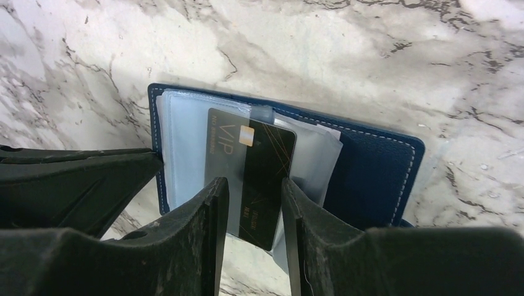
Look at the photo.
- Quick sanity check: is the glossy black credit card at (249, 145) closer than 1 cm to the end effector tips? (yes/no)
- No
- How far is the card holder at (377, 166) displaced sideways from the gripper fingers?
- 0.061 m right
